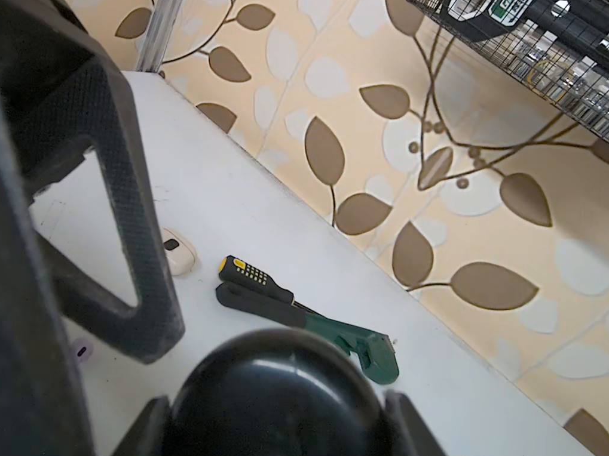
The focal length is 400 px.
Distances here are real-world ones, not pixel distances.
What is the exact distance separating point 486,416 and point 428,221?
10.27 inches

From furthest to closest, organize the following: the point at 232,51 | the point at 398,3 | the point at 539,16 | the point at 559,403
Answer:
1. the point at 232,51
2. the point at 559,403
3. the point at 398,3
4. the point at 539,16

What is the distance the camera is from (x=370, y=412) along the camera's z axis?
0.287ft

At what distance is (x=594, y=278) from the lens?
58.9 cm

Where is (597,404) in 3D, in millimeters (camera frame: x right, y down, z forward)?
(410, 230, 626)

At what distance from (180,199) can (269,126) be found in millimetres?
281

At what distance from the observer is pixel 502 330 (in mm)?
658

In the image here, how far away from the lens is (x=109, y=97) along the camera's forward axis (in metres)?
0.103

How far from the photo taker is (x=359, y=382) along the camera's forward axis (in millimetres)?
90

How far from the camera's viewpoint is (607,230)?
0.568m

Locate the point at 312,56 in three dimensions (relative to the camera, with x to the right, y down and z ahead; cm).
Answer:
(1.2, -28.2, 68.0)

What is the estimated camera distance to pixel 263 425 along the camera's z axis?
84mm

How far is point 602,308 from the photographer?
0.594m

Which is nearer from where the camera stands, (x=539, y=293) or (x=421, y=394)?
(x=421, y=394)

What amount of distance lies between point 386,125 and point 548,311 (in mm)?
347

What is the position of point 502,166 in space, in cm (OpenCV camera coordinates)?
(28.3, -8.6, 60.1)

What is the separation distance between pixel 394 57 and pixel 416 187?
0.197 m

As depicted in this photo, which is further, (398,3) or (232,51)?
(232,51)

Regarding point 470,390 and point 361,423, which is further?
point 470,390

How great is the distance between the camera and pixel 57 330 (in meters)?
0.060

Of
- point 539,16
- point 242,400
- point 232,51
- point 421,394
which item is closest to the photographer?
point 242,400

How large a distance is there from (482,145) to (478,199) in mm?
75

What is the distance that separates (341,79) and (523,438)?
0.538 metres
